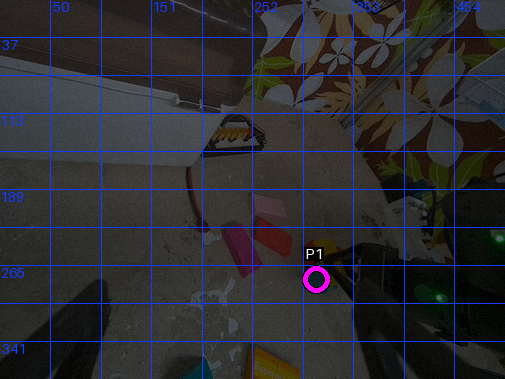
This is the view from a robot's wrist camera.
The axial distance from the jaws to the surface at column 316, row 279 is 176 mm.
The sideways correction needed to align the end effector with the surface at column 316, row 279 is 121 mm right.
